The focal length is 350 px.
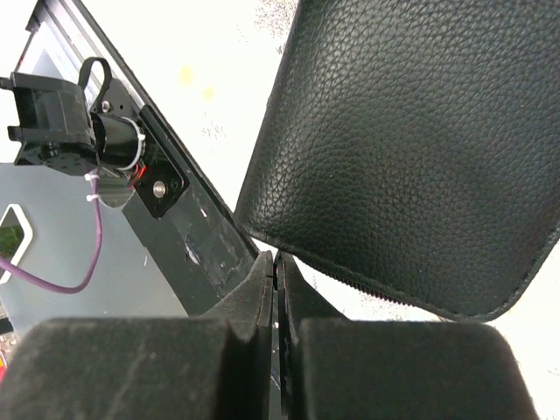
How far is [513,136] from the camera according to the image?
99 millimetres

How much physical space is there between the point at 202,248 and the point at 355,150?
32.2cm

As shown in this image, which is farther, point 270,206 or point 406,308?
point 406,308

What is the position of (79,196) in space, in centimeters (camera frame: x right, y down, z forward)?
(-29.9, -2.6, 50.6)

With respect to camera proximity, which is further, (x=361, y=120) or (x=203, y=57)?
(x=203, y=57)

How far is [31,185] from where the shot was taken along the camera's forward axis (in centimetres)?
57.0

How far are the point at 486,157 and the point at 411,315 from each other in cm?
22.3

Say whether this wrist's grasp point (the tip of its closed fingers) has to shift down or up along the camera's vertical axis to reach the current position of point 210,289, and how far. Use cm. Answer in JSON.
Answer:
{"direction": "down", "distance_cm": 6.7}

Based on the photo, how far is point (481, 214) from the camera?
0.345 feet

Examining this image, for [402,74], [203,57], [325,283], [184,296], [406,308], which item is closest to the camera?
[402,74]

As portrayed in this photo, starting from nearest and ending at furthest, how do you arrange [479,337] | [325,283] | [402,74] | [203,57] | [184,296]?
[479,337]
[402,74]
[325,283]
[203,57]
[184,296]

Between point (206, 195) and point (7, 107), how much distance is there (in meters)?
0.196

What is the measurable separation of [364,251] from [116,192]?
0.436 m

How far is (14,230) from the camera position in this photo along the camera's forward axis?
584mm

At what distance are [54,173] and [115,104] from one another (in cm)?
18.4

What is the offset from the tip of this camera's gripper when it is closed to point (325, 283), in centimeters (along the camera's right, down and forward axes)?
(4.5, 4.7, 17.8)

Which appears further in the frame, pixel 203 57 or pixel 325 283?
pixel 203 57

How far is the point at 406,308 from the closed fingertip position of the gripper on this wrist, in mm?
193

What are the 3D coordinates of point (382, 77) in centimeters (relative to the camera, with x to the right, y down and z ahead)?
(3.0, -4.0, 10.0)

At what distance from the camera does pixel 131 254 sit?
456 millimetres

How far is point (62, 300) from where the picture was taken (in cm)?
53.9

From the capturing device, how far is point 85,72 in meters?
0.386

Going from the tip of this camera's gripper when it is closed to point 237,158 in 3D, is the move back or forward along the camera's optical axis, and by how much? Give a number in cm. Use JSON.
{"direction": "forward", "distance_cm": 22.1}

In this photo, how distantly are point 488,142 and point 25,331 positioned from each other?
0.748 m

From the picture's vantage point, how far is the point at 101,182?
48.0 centimetres

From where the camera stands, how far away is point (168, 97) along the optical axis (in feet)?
1.359

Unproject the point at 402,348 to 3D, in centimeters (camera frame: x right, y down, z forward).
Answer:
(1.2, 1.3, 3.2)
